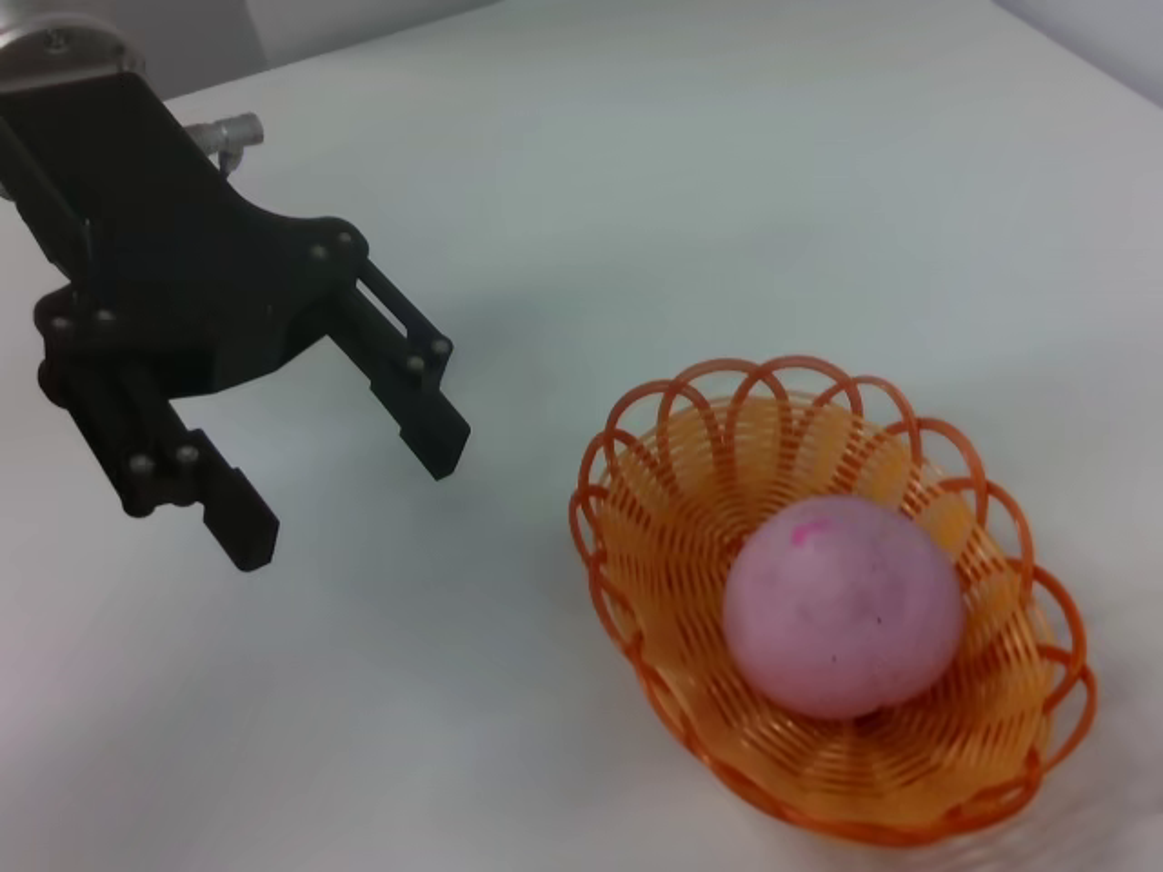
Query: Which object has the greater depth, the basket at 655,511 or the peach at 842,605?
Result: the basket
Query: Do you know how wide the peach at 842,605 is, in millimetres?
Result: about 64 mm
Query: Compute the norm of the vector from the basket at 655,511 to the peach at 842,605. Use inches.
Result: about 3.7 in
